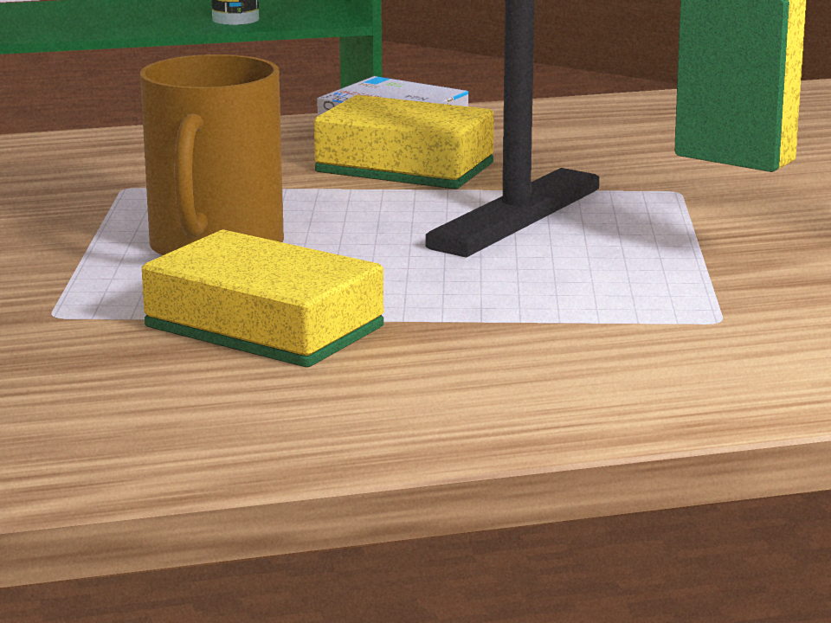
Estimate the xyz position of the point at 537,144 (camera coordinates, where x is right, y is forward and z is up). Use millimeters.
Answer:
(86, 1374, 118)

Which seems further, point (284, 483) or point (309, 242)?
point (309, 242)

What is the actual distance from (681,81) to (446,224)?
0.171m

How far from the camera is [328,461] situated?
89.1cm

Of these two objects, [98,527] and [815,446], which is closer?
[98,527]

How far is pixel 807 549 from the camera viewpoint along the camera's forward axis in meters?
2.462

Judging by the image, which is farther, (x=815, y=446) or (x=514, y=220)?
(x=514, y=220)

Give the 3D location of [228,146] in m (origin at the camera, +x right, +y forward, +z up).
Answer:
(-0.108, 1.121, 0.095)

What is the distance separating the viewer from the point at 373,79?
1.437 metres

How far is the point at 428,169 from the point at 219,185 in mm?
196

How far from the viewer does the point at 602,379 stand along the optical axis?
980 millimetres

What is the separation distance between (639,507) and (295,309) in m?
0.207

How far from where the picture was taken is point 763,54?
1.060 m

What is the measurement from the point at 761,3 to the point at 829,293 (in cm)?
17.0

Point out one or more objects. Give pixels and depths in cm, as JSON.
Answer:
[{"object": "mug", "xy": [211, 149], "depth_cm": 111.9}]

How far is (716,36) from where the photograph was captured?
1073 mm

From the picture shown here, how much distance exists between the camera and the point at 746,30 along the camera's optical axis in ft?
3.482

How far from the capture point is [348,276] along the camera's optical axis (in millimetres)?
1018
